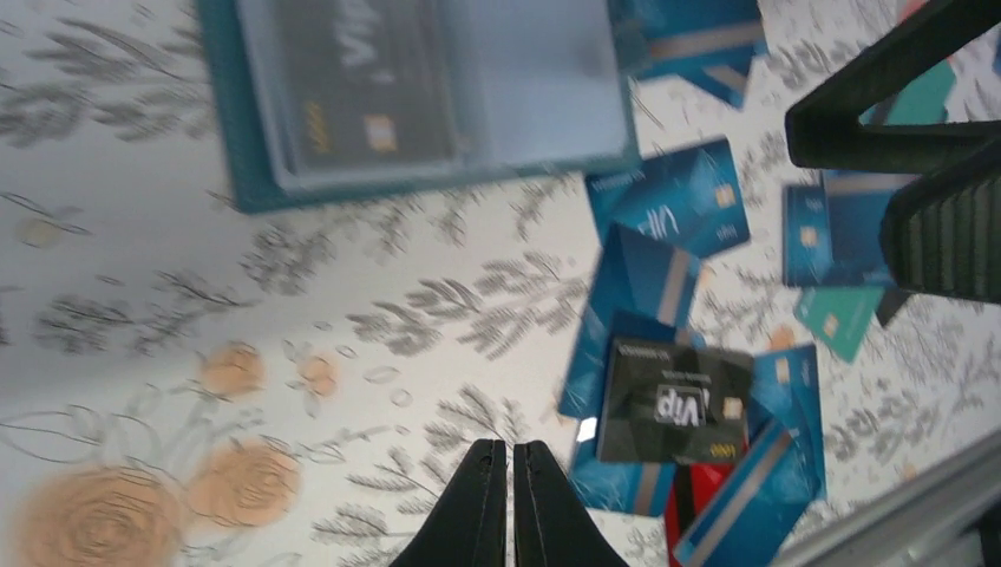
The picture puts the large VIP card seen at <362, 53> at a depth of 16.8 cm.
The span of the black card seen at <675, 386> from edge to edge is 5.2 cm.
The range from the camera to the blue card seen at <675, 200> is 23.5 cm.
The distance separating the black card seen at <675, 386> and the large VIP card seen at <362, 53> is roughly 18.6 cm.
